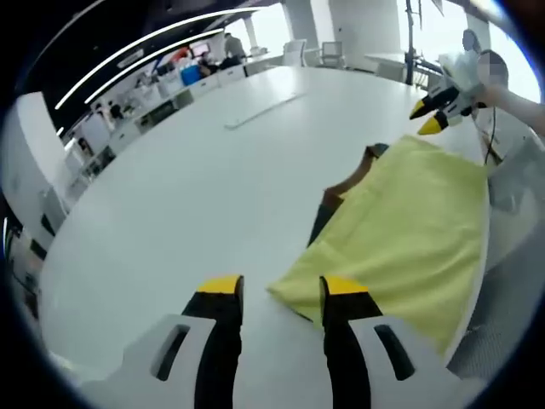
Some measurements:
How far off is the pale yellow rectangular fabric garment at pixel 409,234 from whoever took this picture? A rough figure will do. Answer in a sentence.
The camera is 17 centimetres from the pale yellow rectangular fabric garment at pixel 409,234.
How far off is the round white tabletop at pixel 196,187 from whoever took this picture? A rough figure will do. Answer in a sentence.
Its depth is about 29 centimetres.
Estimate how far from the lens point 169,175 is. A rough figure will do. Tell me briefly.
Approximately 35 centimetres.
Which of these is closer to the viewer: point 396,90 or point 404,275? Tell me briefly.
point 404,275
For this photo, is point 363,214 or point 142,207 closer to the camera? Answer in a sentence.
Point 363,214 is closer to the camera.
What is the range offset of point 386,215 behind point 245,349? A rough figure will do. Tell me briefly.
Estimated 6 centimetres.
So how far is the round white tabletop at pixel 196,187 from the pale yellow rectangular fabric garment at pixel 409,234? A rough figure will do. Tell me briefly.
33 centimetres
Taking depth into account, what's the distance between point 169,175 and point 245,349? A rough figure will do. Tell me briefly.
Straight line: 37 centimetres.
